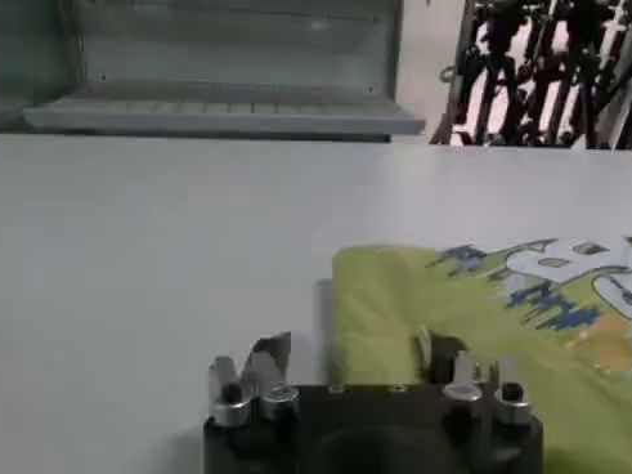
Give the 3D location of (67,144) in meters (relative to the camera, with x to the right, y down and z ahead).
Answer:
(-0.299, -0.111, 0.523)

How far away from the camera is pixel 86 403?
0.188 m

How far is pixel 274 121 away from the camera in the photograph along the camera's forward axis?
3.317 ft

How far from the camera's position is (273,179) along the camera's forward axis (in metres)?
0.454

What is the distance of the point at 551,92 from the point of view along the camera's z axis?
4.153 ft

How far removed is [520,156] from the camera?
1.942 feet

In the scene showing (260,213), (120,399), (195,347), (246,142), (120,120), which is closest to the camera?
(120,399)

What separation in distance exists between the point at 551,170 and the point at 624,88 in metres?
1.187

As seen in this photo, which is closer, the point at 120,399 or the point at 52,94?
the point at 120,399

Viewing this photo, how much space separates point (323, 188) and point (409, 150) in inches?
8.07

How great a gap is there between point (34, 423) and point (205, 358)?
0.073 meters

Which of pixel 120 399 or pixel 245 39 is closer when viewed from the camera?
pixel 120 399

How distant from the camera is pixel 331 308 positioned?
0.259 metres

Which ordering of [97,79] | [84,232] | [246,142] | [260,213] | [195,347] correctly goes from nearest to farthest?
[195,347] → [84,232] → [260,213] → [246,142] → [97,79]

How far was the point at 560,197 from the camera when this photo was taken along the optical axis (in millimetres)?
451

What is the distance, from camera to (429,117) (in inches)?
55.89

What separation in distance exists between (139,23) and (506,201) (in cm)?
115.7

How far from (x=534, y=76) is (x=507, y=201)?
3.063 ft

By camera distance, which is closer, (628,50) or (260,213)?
(260,213)

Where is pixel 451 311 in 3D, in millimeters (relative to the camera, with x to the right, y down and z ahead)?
(80, 44, 246)

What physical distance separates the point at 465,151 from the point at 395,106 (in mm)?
630

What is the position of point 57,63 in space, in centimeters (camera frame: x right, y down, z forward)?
(-66.1, -44.3, 111.1)

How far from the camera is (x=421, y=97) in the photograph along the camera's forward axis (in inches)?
55.19
